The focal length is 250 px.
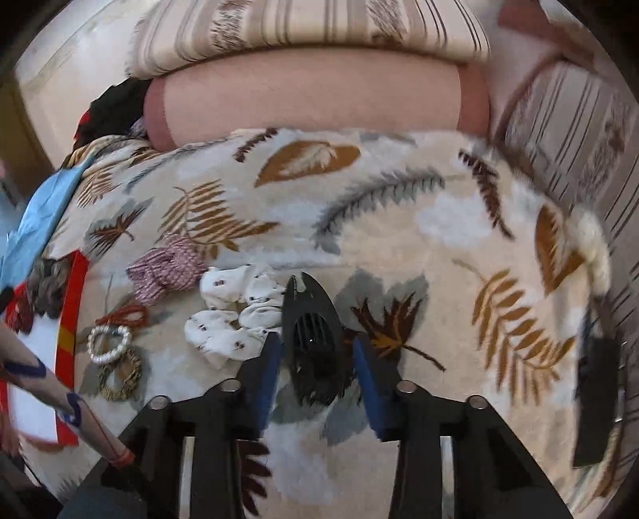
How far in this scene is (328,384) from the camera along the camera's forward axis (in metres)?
0.14

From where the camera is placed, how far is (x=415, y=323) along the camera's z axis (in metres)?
0.20

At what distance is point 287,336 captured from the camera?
0.15m

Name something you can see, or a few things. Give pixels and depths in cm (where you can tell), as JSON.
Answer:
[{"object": "red bead bracelet", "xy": [124, 315]}, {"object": "pink striped scrunchie", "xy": [165, 266], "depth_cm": 19.7}, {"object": "gold woven ring", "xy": [120, 375]}, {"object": "white dotted scrunchie", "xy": [236, 315], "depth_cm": 19.3}, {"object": "pearl bracelet", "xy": [108, 343]}]

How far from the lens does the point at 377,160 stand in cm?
32.9

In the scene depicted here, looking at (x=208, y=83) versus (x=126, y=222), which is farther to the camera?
(x=208, y=83)

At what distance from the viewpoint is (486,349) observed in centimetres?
17.6

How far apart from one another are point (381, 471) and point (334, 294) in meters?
0.16

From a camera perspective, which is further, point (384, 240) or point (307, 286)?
point (384, 240)

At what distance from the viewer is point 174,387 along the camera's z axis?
0.563ft

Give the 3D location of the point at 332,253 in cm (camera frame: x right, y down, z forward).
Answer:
(1.7, -2.2, 24.0)

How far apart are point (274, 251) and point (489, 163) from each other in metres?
0.40

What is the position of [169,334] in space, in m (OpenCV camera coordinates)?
(-0.139, 0.056, 0.199)

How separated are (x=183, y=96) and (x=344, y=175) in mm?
402

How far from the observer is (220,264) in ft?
0.77

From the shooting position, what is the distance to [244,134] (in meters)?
0.41

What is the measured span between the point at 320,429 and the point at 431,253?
0.640ft

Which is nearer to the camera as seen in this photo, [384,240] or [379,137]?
[384,240]
